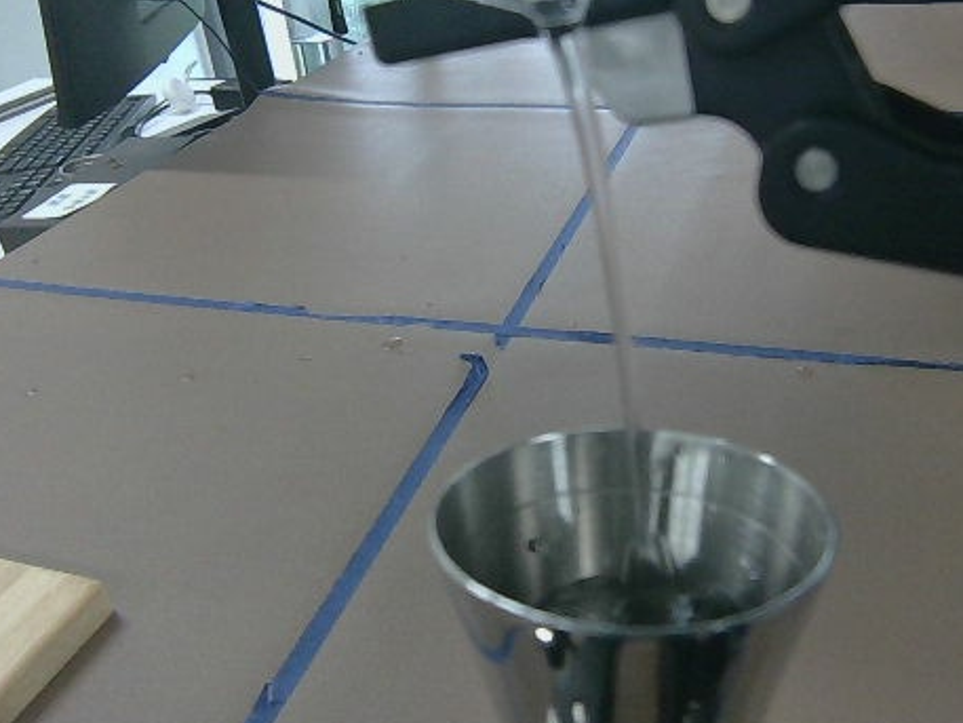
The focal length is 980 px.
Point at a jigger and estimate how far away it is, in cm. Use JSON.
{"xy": [635, 574], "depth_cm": 21.4}
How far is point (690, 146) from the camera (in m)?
0.802
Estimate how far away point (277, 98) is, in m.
1.013
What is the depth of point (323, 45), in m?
1.239
